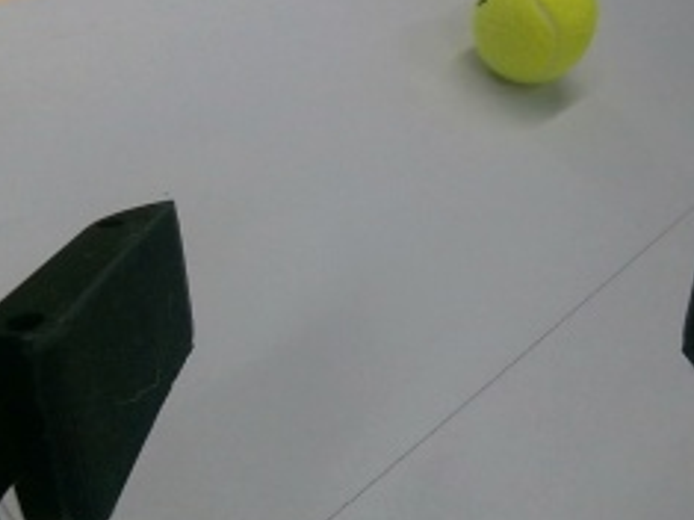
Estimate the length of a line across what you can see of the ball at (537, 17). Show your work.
Actual size ≈ 6.4 cm
Opposite edges: (473, 17), (598, 17)
Size in pixels = 598 − 473 = 125 px
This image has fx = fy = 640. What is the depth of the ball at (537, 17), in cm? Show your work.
Distance = focal length × actual size ÷ size in pixels = 640 × 6.4 ÷ 125 = 32.8 cm
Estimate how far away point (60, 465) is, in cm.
7.2
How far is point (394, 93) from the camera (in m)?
0.337
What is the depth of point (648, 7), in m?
0.454
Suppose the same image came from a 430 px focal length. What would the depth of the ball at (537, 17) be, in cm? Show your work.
Distance = focal length × actual size ÷ size in pixels = 430 × 6.4 ÷ 125 = 22.0 cm
